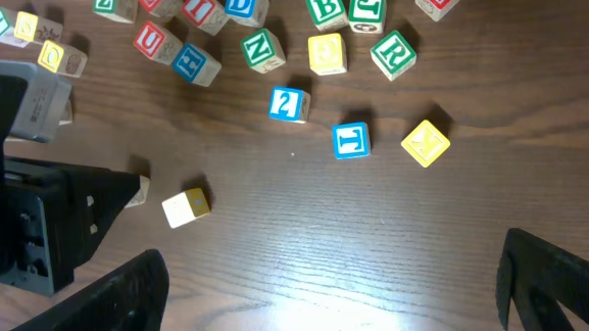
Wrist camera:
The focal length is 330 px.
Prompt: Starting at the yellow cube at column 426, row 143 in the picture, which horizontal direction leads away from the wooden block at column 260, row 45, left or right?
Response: right

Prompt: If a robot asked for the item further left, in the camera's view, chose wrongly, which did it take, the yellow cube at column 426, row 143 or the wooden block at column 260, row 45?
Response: the yellow cube

